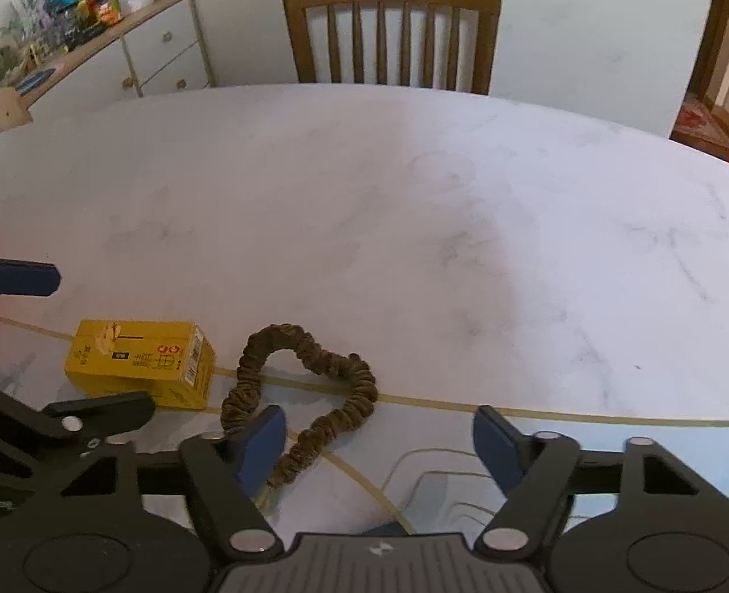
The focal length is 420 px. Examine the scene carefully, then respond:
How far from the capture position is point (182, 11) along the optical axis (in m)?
0.823

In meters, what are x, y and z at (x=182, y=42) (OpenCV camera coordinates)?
(-0.449, -0.625, 0.858)

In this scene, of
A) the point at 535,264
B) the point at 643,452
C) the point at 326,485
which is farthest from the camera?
the point at 535,264

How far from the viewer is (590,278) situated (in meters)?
0.219

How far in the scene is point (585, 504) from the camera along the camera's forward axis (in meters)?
0.141

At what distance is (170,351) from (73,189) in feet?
0.866

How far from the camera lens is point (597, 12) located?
71.5 cm

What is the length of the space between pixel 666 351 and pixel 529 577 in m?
0.198

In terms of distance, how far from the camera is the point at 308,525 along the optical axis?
0.154 metres

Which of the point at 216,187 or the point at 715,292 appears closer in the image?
the point at 715,292

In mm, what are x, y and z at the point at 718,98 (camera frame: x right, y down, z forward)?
(2144, -1248, 1751)

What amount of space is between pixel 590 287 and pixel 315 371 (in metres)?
0.153

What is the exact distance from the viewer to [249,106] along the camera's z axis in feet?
1.189

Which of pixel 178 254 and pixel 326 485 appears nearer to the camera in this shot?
pixel 326 485

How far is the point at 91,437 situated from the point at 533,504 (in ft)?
0.452

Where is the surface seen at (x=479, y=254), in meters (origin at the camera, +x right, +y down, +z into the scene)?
(0.064, -0.023, 0.234)

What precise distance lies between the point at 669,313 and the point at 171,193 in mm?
340

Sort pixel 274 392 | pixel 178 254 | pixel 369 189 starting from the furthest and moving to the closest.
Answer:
pixel 369 189 > pixel 178 254 > pixel 274 392

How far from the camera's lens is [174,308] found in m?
0.226

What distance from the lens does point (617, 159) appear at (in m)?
0.288

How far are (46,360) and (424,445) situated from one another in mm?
225

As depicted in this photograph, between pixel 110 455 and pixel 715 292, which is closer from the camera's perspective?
pixel 110 455

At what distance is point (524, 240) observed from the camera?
23.9cm
